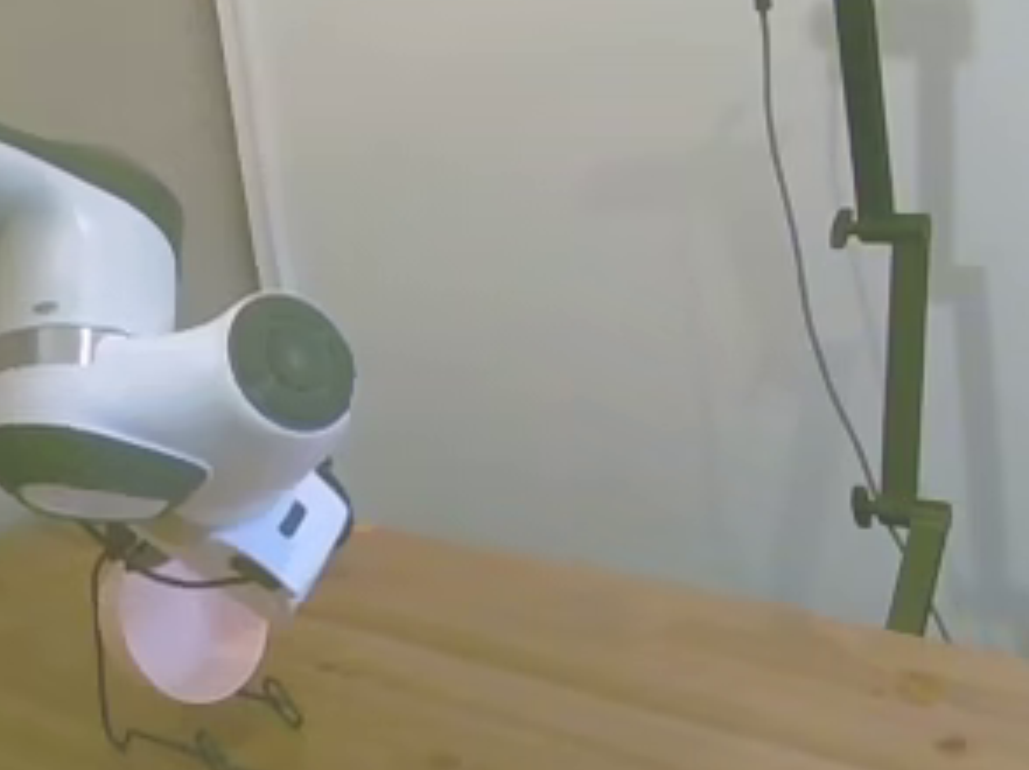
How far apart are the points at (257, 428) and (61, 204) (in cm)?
14.6
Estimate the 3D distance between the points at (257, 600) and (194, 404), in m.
0.238
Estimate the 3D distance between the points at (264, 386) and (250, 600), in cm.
25.0
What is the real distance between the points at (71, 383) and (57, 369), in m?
0.010
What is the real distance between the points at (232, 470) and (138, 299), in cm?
9.3
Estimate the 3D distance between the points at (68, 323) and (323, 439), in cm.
13.0
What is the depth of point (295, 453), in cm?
63.8
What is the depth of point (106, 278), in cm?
64.8
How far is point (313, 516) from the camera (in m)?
0.766
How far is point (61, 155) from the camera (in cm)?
66.1
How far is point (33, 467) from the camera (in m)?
0.620
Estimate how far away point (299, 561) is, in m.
0.755
